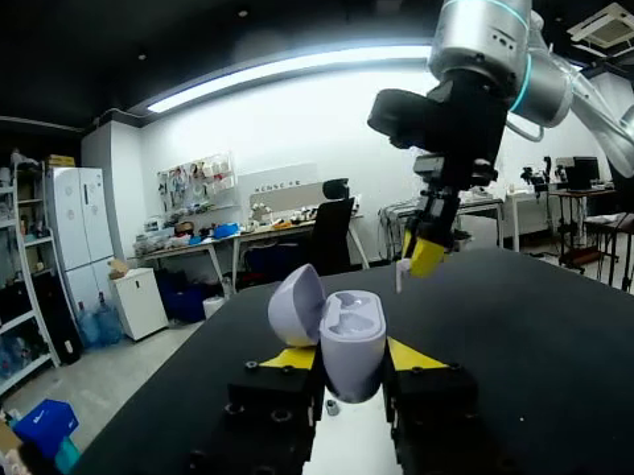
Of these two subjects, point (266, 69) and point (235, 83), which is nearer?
point (266, 69)

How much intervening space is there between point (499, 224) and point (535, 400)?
2.48m

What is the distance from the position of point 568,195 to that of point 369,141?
2.17 meters

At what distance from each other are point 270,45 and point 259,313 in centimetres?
309.4

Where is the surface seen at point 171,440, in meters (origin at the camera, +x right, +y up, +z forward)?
(-0.151, -0.192, 0.189)

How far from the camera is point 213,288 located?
289.9 centimetres

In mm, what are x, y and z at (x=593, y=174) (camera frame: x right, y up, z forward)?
(2889, 686, 1793)

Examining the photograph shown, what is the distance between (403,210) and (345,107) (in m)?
1.51

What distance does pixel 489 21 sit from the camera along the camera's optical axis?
0.498ft

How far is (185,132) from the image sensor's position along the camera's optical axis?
3.22 m

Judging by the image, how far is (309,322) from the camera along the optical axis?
0.340 feet

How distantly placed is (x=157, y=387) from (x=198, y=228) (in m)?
3.29

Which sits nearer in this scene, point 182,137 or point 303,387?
point 303,387

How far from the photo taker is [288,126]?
3.07 m

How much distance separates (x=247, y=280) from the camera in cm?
269.0

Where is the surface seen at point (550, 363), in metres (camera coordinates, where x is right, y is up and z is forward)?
(0.223, -0.128, 0.181)

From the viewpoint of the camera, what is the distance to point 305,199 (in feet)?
10.15

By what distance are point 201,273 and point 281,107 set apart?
218.8cm

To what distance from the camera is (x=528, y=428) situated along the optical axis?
0.13 meters

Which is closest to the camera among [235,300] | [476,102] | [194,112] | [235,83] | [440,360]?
[476,102]

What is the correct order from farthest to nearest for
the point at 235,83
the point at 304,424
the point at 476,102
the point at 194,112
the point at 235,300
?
the point at 194,112 > the point at 235,83 > the point at 235,300 > the point at 476,102 > the point at 304,424

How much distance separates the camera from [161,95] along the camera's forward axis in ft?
9.27

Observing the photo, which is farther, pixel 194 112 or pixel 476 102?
pixel 194 112
